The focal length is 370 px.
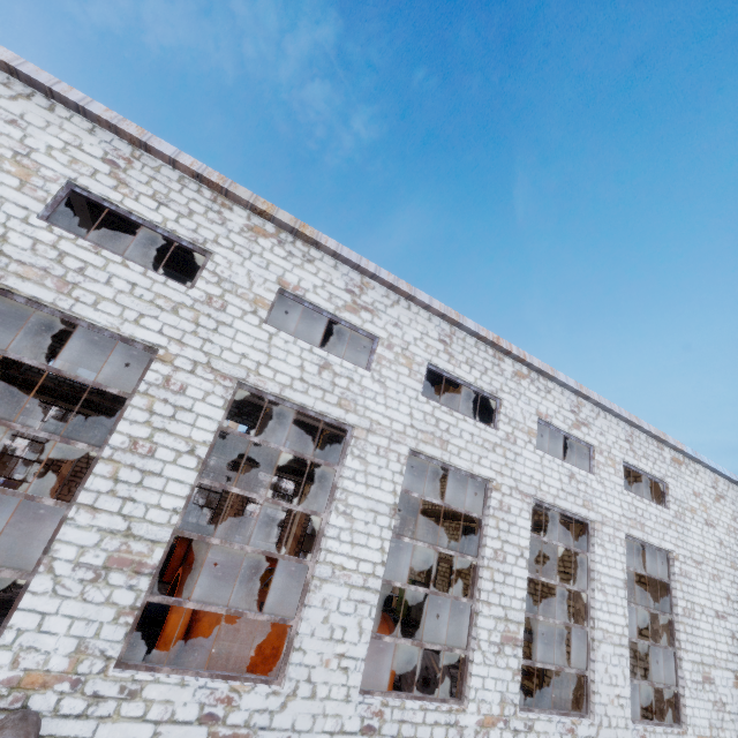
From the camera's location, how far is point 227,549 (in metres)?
19.2

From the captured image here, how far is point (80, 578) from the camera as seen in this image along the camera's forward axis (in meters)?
5.93

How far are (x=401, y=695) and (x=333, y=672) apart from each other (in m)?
1.84

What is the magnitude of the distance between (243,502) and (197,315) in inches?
764

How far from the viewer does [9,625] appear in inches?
214

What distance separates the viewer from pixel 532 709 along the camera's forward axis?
929cm

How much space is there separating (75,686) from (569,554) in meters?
18.8

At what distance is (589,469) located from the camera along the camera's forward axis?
501 inches

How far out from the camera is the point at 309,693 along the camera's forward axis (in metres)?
7.00

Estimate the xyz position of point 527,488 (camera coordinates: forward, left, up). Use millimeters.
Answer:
(10977, -4716, -3550)

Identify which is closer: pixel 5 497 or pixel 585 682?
pixel 585 682

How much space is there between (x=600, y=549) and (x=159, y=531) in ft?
41.3

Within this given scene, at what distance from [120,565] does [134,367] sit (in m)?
20.2

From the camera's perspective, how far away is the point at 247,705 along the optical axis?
21.4ft

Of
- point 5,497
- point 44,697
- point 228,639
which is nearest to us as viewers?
point 44,697

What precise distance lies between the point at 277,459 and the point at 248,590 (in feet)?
48.8

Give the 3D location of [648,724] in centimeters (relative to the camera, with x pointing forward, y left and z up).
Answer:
(1098, -832, -1058)

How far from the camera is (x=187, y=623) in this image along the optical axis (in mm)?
8570

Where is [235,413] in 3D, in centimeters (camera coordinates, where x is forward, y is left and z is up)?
(2519, 909, -303)

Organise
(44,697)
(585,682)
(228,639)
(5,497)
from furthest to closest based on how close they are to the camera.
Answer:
(5,497) → (585,682) → (228,639) → (44,697)

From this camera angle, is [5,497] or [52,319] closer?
[52,319]

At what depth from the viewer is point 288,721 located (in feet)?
22.1

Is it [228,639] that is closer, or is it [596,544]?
[228,639]
